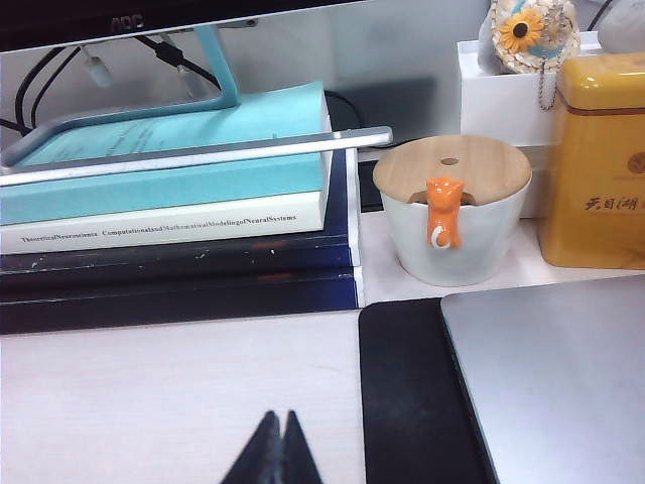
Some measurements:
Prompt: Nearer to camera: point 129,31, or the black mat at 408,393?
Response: the black mat at 408,393

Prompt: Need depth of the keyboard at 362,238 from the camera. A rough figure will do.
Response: no keyboard in view

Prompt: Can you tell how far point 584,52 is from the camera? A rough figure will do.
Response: roughly 35 centimeters

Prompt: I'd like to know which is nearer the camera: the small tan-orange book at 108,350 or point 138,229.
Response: not in this picture

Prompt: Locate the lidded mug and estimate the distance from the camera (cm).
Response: 453,208, 27 centimeters

